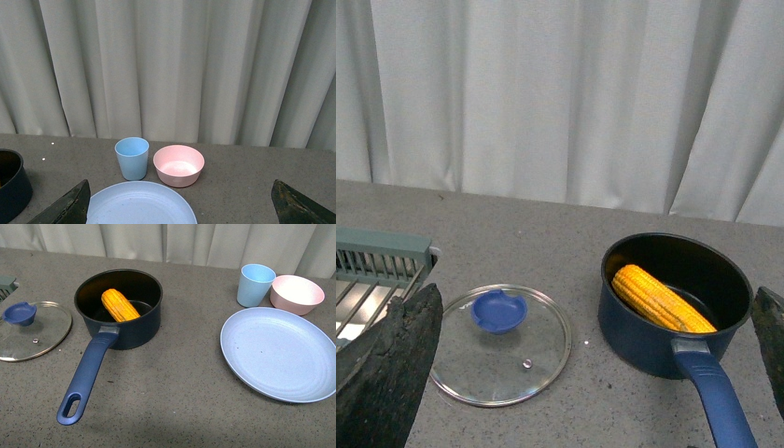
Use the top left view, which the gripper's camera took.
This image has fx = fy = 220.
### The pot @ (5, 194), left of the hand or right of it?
left

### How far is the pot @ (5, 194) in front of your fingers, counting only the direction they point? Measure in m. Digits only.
0.222

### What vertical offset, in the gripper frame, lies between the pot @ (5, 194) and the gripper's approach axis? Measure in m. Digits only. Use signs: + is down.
+0.230

